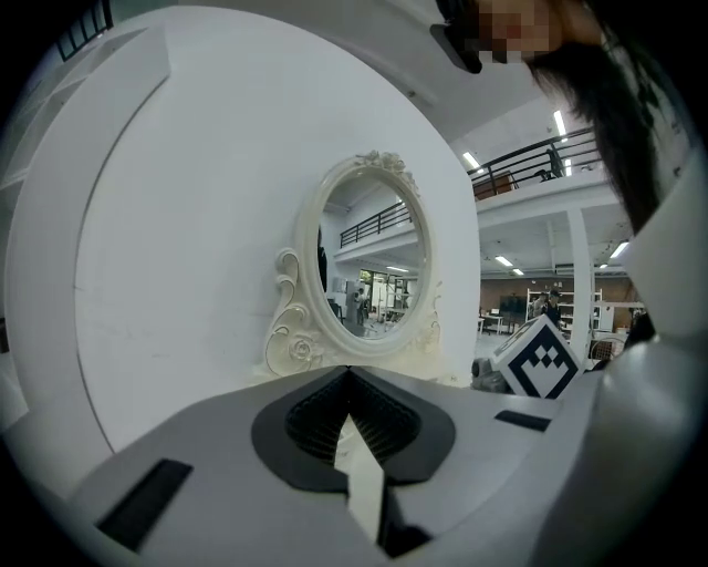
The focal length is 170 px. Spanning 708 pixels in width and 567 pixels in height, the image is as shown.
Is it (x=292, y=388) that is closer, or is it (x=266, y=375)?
(x=292, y=388)

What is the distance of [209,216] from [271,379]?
1.428 feet

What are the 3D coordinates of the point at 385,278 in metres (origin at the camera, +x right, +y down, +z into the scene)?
(0.118, -0.019, 0.600)

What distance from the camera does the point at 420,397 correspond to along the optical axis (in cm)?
6.6

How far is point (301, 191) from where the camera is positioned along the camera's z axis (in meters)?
0.436

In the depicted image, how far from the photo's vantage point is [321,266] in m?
0.429

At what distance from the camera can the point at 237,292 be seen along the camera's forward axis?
0.366m

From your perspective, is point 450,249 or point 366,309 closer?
point 366,309

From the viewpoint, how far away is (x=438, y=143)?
2.699ft

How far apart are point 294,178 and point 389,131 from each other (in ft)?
1.807

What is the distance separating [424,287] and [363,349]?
343mm

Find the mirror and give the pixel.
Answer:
(371, 266)

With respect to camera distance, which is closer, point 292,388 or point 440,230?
point 292,388

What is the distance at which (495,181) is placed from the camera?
2.256m

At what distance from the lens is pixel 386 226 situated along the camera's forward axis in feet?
2.007

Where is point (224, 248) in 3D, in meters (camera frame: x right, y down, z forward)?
(-0.321, -0.087, 0.351)

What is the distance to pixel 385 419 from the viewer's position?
2.76 inches

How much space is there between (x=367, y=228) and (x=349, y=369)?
52.9 centimetres
